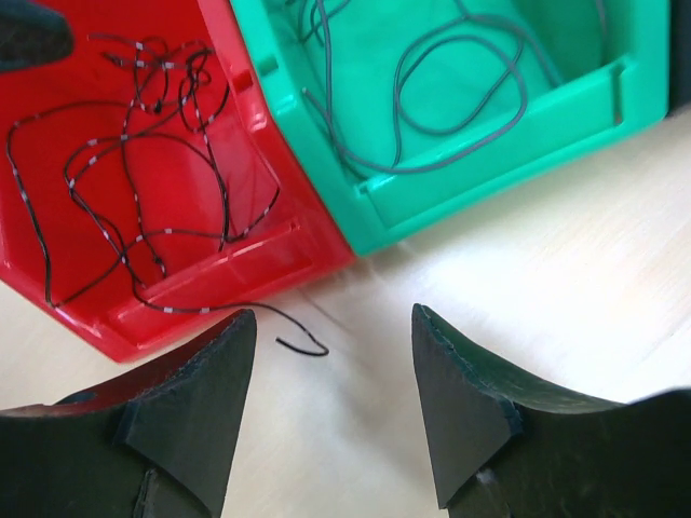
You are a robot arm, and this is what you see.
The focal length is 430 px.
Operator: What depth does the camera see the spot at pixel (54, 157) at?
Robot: 0.20 metres
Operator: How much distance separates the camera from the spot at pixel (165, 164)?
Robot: 0.24 metres
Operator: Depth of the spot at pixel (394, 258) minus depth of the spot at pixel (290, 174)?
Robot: 0.05 metres
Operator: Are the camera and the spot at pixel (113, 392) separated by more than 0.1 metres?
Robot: no
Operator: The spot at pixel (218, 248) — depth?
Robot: 0.22 metres
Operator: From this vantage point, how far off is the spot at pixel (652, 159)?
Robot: 0.17 metres
